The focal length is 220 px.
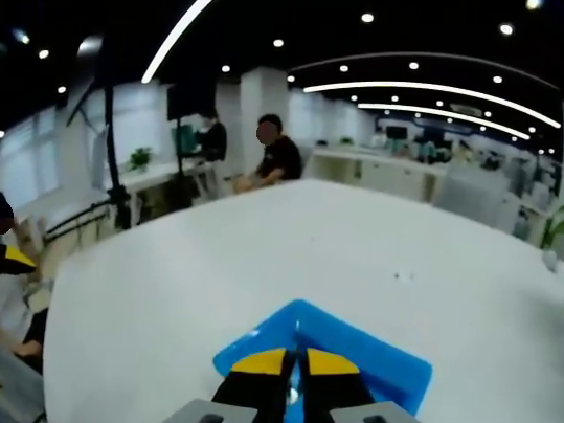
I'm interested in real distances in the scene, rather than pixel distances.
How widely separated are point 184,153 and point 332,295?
1638mm

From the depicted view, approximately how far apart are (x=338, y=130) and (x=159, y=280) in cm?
584.6

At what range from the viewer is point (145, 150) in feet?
7.974

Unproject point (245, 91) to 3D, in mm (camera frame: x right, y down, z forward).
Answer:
(-667, -2156, 3517)

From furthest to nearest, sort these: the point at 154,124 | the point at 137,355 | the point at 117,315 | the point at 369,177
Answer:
1. the point at 154,124
2. the point at 369,177
3. the point at 117,315
4. the point at 137,355

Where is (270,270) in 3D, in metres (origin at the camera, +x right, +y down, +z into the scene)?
(-0.021, 0.104, 0.382)

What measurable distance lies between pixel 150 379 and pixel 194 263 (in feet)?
0.851

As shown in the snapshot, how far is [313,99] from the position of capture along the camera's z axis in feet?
16.427

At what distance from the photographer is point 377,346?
167 mm

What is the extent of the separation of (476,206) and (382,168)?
1.490 metres

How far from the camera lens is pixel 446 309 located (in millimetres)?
250

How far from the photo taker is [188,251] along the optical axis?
45.4cm

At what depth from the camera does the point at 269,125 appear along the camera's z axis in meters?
1.800

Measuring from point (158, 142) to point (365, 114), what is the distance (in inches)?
199.85

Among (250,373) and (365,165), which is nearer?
(250,373)

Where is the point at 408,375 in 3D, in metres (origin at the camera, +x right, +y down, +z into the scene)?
(0.119, 0.150, 0.140)

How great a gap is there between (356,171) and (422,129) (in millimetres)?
2343

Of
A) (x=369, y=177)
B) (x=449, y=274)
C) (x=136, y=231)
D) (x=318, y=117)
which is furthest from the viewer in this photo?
(x=318, y=117)

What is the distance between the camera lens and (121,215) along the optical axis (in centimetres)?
74.5

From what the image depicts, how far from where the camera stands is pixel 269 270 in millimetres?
383

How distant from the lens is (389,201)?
2.576 ft

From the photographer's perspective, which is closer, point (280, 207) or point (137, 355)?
point (137, 355)

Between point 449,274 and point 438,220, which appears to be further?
point 438,220
